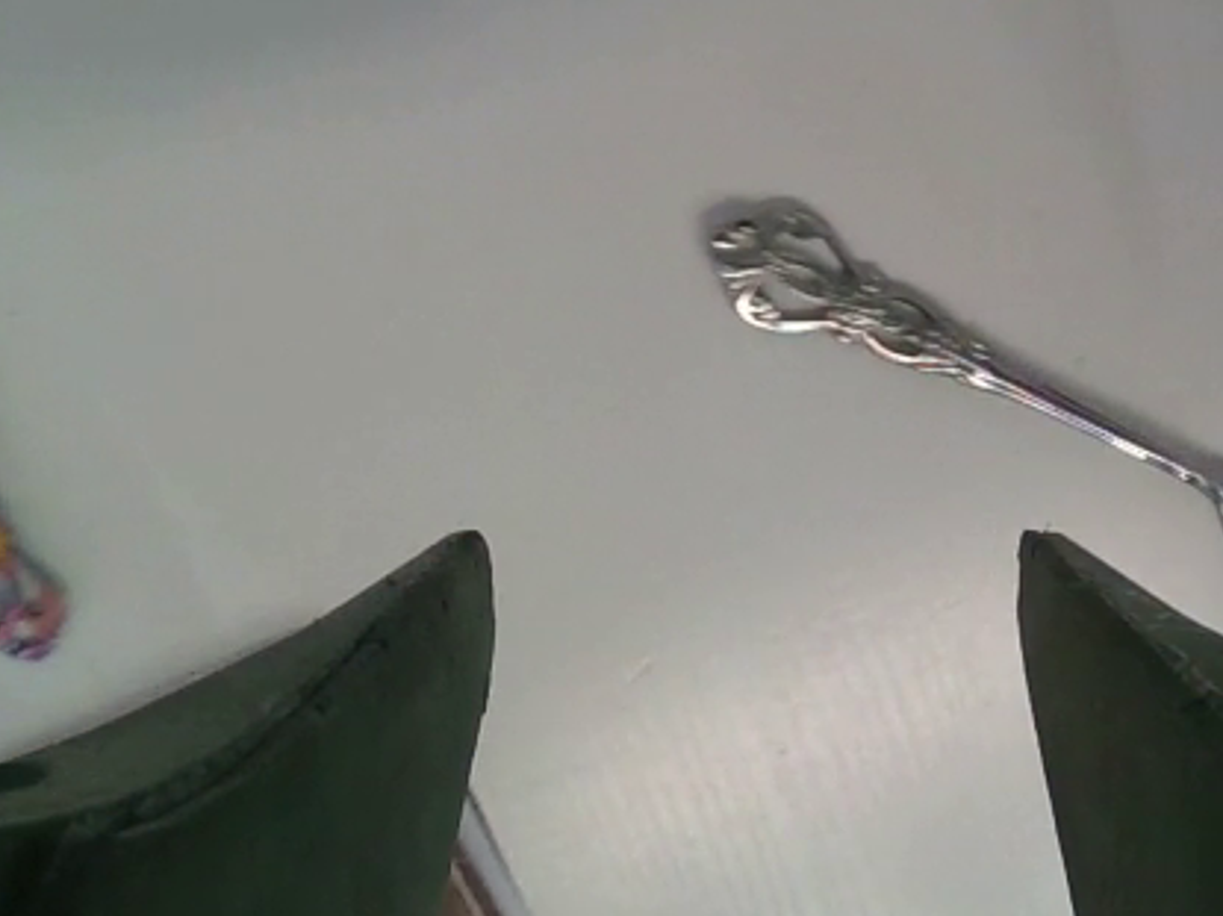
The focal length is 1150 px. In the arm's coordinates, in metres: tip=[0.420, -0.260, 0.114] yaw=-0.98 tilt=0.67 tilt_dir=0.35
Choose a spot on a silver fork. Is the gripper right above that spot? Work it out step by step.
Silver fork: at (791, 275)
Spot straight below the gripper: (672, 402)
Gap right in the picture ≈ 0.025 m
Gap up in the picture ≈ 0.027 m
Picture right, in the arm's axes = (cos(yaw), sin(yaw)) = (cos(-0.98), sin(-0.98)) = (0.557, -0.830)
Picture up, in the arm's axes = (-sin(yaw), cos(yaw)) = (0.830, 0.557)
Move = gap right × picture right + gap up × picture up = 0.025 × (0.557, -0.830) + 0.027 × (0.830, 0.557) = (0.036, -0.006) m
Target = tip + move = (0.420, -0.260) + (0.036, -0.006) = (0.456, -0.266) m
Length of the move = √(0.036² + (-0.006)²) = 0.036 m
Lined up (within 0.02 m)? 0.036 ≥ 0.02, so no
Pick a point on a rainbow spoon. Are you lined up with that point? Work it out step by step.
Rainbow spoon: at (4, 599)
Spot straight below the gripper: (672, 402)
Gap right in the picture ≈ -0.133 m
Gap up in the picture ≈ -0.032 m
Picture right, in the arm's axes = (cos(yaw), sin(yaw)) = (cos(-0.98), sin(-0.98)) = (0.557, -0.830)
Picture up, in the arm's axes = (-sin(yaw), cos(yaw)) = (0.830, 0.557)
Move = gap right × picture right + gap up × picture up = -0.133 × (0.557, -0.830) + (-0.032) × (0.830, 0.557) = (-0.101, 0.093) m
Target = tip + move = (0.420, -0.260) + (-0.101, 0.093) = (0.319, -0.167) m
Length of the move = √((-0.101)² + 0.093²) = 0.137 m
Lined up (within 0.02 m)? 0.137 ≥ 0.02, so no
